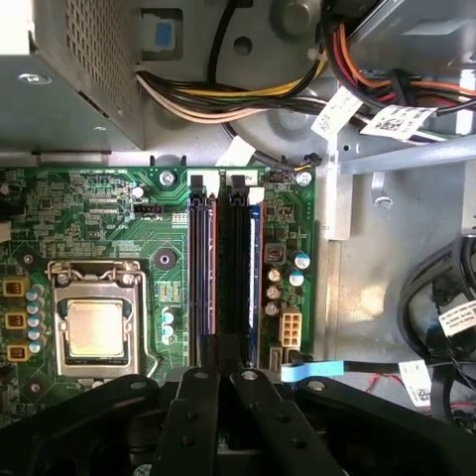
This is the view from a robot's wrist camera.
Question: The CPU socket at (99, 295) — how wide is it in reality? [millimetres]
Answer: Around 47 millimetres

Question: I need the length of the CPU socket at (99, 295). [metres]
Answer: Around 0.066 metres

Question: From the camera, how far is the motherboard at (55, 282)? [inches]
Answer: Around 8.4 inches

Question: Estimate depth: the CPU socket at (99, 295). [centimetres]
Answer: Around 21.2 centimetres

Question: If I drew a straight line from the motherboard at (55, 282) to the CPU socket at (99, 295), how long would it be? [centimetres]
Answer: Around 2.6 centimetres

